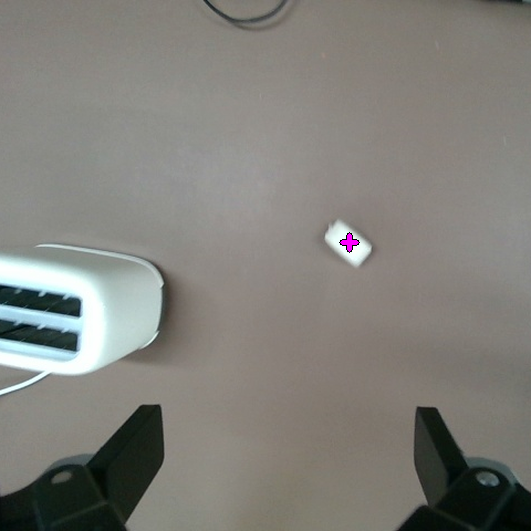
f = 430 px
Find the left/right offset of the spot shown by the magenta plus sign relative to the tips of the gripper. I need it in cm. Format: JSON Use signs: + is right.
{"right_cm": 5.5}
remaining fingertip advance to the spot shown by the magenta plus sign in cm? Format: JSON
{"answer_cm": 42.7}
